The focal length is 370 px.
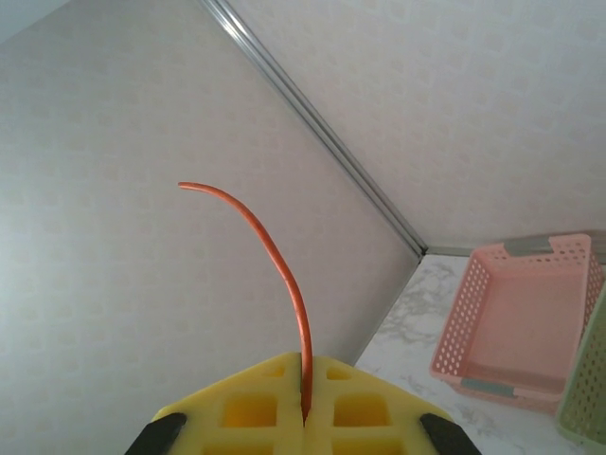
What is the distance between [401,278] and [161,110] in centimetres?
73.7

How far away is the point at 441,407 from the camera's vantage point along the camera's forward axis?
2.184 feet

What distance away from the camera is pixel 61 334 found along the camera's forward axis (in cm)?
65.4

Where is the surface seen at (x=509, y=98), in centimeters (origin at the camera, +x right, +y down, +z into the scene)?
(30.2, -19.3, 54.2)

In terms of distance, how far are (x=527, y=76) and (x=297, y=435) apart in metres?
0.588

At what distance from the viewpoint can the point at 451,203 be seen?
83.5cm

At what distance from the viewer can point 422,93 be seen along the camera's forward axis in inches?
25.01

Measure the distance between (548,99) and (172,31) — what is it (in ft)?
2.261

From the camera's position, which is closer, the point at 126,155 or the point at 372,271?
the point at 126,155

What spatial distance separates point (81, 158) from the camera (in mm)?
671

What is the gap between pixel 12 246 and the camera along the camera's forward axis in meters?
0.620

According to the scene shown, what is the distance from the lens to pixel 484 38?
0.496 meters

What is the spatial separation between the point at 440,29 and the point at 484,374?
0.562m

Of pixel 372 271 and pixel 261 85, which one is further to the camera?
pixel 372 271

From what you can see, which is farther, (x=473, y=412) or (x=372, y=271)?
(x=372, y=271)

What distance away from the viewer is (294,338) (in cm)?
88.6

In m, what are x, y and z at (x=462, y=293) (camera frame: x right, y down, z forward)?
(0.308, 0.122, 0.719)
